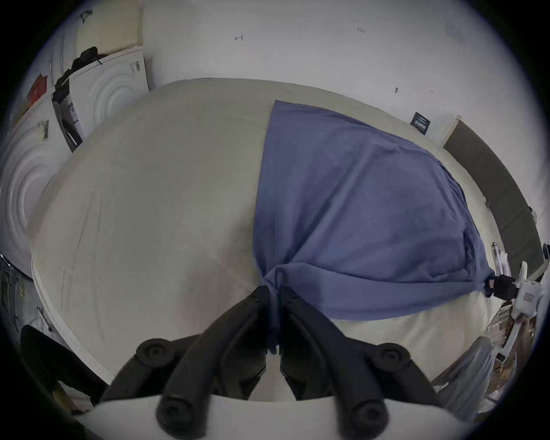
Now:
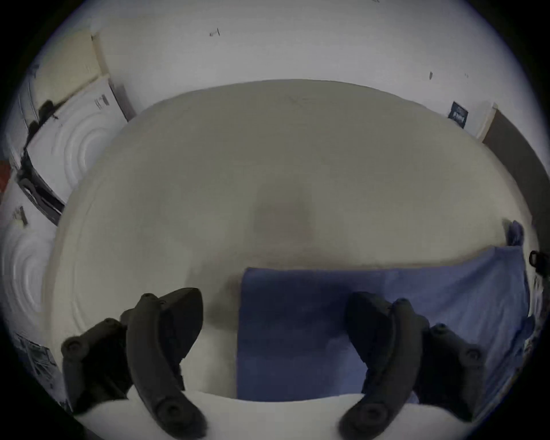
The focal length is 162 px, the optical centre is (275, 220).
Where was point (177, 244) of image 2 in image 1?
[228, 120]
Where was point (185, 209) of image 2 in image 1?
[231, 113]
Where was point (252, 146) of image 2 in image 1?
[264, 102]
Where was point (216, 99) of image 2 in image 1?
[235, 84]
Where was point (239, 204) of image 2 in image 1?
[260, 114]
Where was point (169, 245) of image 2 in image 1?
[223, 121]
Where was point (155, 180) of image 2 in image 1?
[206, 107]
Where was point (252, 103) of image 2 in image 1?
[261, 89]
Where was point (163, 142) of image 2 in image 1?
[203, 96]
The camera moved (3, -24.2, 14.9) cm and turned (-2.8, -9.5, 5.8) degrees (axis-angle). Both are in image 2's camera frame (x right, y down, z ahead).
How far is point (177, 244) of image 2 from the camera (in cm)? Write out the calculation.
Match in image 1: (228, 120)
Lens distortion: too large to triangulate
Depth ≈ 14.7 cm
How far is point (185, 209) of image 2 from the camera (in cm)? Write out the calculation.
Match in image 1: (231, 113)
Lens distortion: too large to triangulate
Depth ≈ 16.9 cm
